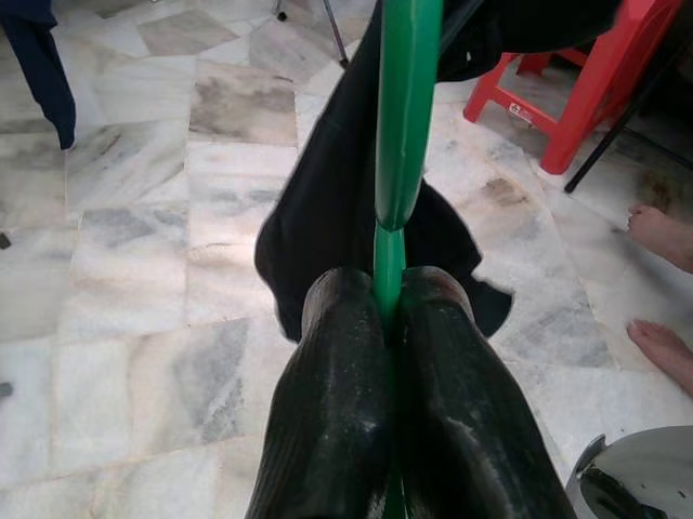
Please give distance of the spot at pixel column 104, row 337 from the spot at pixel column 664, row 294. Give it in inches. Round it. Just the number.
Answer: 51
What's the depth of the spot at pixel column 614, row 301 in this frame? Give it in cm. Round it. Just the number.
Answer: 104
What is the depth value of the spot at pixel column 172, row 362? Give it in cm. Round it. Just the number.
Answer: 89
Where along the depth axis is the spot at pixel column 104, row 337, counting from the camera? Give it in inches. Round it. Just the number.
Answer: 36
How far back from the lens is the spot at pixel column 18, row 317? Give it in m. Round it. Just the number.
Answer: 0.93
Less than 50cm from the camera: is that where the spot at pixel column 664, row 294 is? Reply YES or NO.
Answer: NO.
